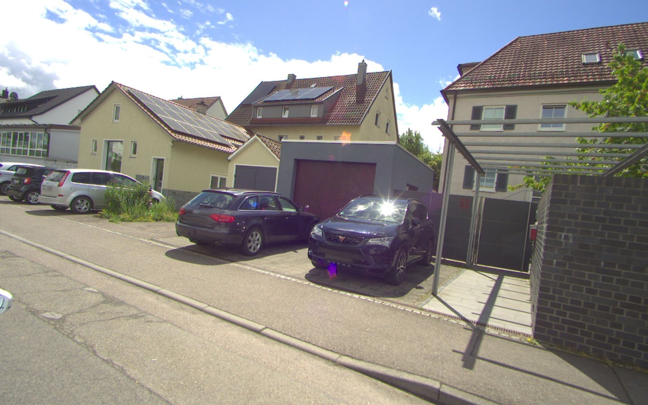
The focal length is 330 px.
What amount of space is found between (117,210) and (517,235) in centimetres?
1290

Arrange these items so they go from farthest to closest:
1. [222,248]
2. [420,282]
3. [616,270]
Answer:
[222,248] > [420,282] > [616,270]

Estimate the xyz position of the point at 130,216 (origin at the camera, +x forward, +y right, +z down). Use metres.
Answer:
(11.48, -6.71, 0.15)

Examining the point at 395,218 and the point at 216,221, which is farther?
the point at 395,218

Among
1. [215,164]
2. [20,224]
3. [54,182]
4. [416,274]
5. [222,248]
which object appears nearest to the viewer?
[416,274]

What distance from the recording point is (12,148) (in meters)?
27.2

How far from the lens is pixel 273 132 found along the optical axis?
27281 millimetres

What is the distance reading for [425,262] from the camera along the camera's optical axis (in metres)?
8.31

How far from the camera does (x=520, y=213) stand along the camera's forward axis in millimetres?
9149

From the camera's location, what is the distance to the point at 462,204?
977 centimetres

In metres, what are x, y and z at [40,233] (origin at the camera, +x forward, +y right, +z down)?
(8.19, -7.01, 0.51)

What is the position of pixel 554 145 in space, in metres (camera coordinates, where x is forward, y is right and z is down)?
(5.61, 3.85, -1.06)

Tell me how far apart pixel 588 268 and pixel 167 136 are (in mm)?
17471

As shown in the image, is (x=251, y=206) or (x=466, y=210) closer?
(x=251, y=206)

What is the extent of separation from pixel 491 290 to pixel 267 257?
4767 millimetres

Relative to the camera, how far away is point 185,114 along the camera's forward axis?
2058 cm

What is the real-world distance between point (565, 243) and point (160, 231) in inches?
378

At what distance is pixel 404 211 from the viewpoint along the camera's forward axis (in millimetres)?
7776

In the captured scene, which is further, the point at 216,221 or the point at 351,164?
the point at 351,164

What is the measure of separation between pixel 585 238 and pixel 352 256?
3.19 meters

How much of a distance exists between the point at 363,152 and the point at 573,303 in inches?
304

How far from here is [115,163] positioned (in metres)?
20.7

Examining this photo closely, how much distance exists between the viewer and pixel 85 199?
11.8m
